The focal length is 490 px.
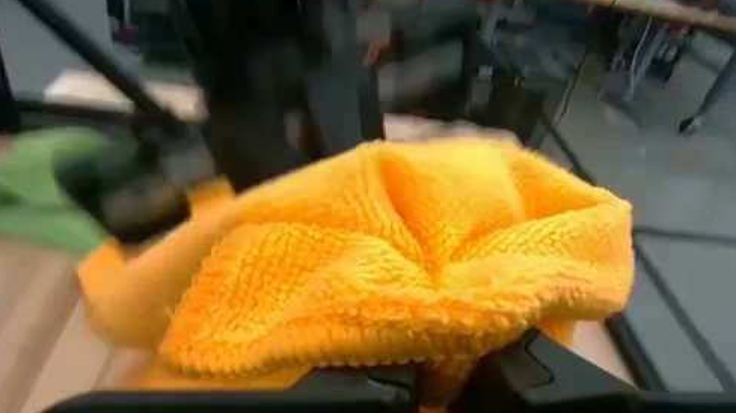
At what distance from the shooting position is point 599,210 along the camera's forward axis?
0.101 m

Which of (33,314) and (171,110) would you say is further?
(171,110)

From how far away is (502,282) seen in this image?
78mm

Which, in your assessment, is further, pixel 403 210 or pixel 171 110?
pixel 171 110

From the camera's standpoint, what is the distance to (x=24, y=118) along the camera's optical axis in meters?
0.621

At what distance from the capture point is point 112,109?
0.662m

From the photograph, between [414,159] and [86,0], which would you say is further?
[86,0]

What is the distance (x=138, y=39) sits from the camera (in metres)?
2.543

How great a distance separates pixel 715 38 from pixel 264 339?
3962mm

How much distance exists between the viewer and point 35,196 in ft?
1.615

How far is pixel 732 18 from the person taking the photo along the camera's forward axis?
9.225 ft

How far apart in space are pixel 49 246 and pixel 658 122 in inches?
143.86

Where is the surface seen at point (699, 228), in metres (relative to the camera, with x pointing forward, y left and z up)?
(2.322, -1.618, -0.107)

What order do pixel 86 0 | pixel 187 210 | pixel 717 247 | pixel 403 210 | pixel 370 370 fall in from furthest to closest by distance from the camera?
pixel 86 0 → pixel 717 247 → pixel 187 210 → pixel 403 210 → pixel 370 370

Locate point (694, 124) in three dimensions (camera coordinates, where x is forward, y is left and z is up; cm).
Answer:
(316.3, -217.5, 54.8)

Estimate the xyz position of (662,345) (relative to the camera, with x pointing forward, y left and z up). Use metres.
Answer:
(1.673, -1.035, -0.489)

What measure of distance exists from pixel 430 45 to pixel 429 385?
7.10 inches

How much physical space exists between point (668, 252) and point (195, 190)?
2396 mm

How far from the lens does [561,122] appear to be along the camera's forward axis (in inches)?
117.95

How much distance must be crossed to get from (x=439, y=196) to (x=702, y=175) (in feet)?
10.879

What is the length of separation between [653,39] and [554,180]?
3.739 m

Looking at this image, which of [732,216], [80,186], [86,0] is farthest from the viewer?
[86,0]

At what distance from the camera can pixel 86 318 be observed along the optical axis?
431 millimetres
